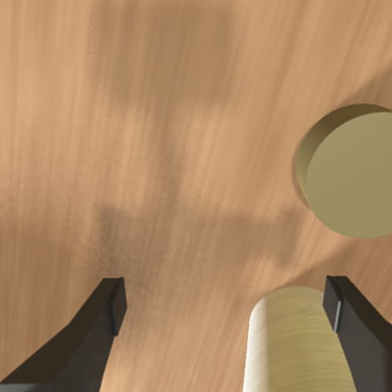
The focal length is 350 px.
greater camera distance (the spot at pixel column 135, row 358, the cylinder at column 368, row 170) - the spot at pixel column 135, row 358
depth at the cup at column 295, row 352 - 156 mm
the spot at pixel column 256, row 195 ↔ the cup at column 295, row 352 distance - 77 mm
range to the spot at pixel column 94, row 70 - 169 mm
